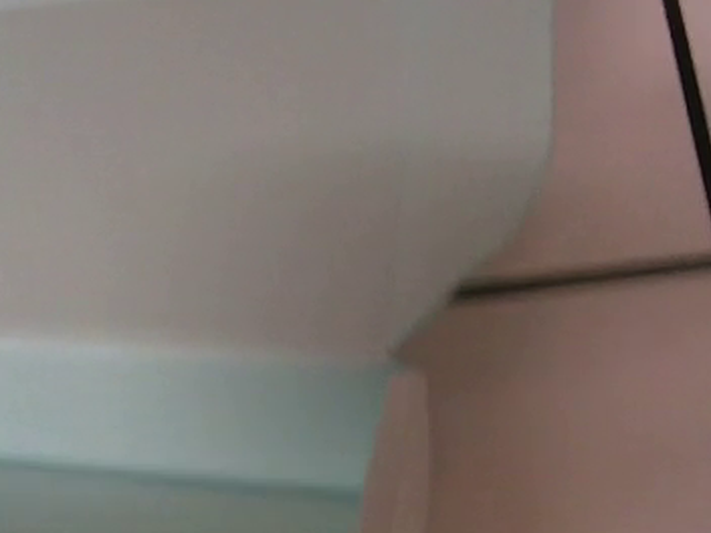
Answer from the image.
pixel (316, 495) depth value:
17.4 centimeters
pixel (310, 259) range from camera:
19.3 centimeters
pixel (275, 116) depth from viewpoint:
20.9 centimeters
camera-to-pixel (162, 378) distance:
18.5 centimeters
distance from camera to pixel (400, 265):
18.8 centimeters
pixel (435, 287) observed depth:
18.4 centimeters
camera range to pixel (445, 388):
17.6 centimeters
